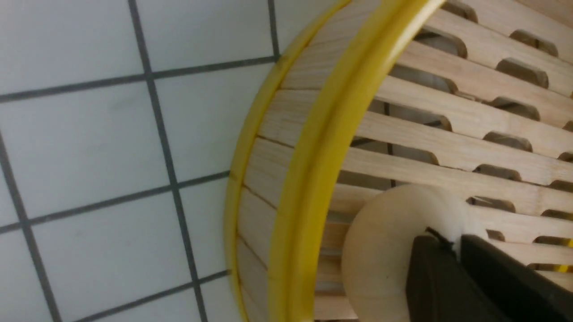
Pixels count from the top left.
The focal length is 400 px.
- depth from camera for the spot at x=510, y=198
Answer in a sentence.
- From the viewpoint of this photo, the spot at x=510, y=198 is 18.3 centimetres away.
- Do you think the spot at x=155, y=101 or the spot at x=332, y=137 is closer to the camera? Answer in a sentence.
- In the comparison between the spot at x=155, y=101 and the spot at x=332, y=137, the closer to the camera is the spot at x=332, y=137.
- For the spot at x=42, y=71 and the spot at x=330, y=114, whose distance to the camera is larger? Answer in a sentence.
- Between the spot at x=42, y=71 and the spot at x=330, y=114, the one lying at greater depth is the spot at x=42, y=71.
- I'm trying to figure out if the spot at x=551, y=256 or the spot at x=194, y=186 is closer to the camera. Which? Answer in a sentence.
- Of the spot at x=551, y=256 and the spot at x=194, y=186, the lower depth value goes to the spot at x=194, y=186.
